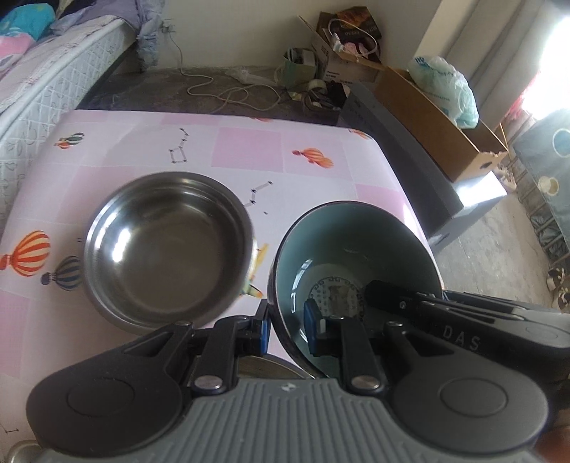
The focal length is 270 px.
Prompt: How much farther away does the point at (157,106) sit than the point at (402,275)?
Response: 90.3 centimetres.

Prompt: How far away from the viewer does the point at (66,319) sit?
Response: 19.6 centimetres.

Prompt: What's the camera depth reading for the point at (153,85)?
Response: 116.0 centimetres.

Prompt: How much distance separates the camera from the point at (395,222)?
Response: 17.0 centimetres.

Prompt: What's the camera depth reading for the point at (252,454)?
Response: 3.8 centimetres.

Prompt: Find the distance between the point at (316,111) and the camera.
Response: 116.8 centimetres.

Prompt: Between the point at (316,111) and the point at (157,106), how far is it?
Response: 79.3 centimetres.

